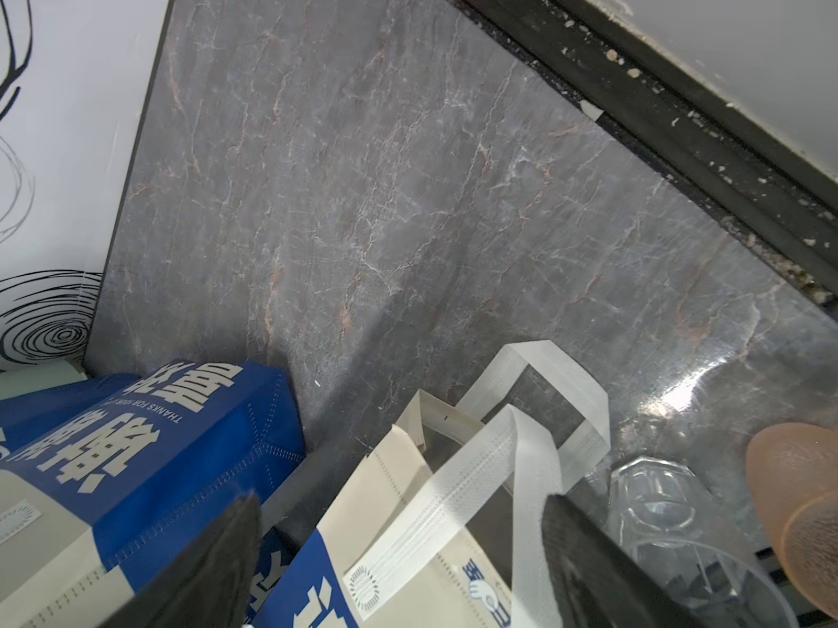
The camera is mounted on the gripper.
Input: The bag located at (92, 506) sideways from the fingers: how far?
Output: 22.4 centimetres to the left
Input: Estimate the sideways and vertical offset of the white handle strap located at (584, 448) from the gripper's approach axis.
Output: 14.6 centimetres to the right; 13.0 centimetres down
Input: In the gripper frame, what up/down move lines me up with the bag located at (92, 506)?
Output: 14.1 centimetres down
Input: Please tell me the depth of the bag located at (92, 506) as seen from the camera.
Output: 25.2 centimetres
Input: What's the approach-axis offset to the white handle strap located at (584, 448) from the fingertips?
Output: 14.6 centimetres
